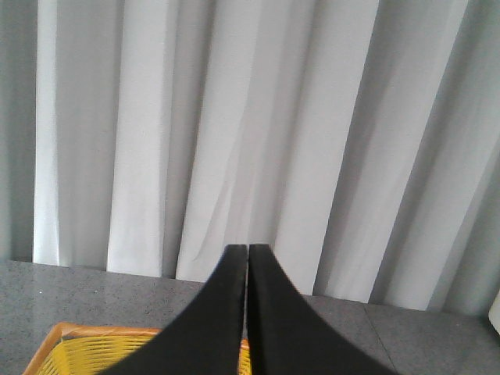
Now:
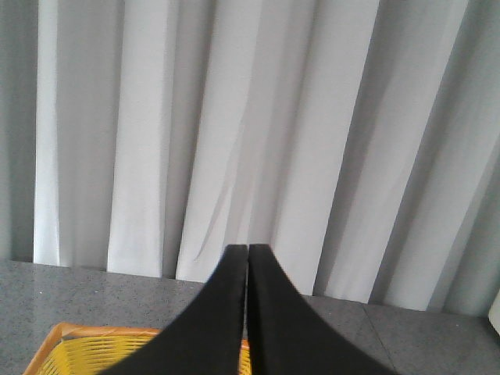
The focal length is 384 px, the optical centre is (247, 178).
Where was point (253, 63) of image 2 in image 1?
[253, 63]
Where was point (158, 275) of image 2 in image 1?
[159, 275]
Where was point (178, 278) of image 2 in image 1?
[178, 278]
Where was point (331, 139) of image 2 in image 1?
[331, 138]
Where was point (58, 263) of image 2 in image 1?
[57, 263]
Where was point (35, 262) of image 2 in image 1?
[35, 261]
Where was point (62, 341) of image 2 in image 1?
[62, 340]
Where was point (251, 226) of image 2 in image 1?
[251, 226]
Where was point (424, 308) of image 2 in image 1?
[424, 308]
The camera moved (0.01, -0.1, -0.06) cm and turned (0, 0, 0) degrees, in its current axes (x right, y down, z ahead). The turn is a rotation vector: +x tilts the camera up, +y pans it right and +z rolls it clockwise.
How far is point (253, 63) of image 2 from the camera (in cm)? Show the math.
Same point in image 1: (253, 63)
Lens distortion: small
Corrected for the turn = (253, 63) rotated by (0, 0, 0) degrees = (253, 63)
Parallax in x = 253 - 253 = 0 px, too small to triangulate
Depth: about 60.8 cm
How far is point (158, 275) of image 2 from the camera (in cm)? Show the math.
Same point in image 1: (159, 275)
Lens distortion: small
Corrected for the turn = (159, 275) rotated by (0, 0, 0) degrees = (159, 275)
Parallax in x = 159 - 158 = 1 px, too small to triangulate
Depth: about 75.2 cm
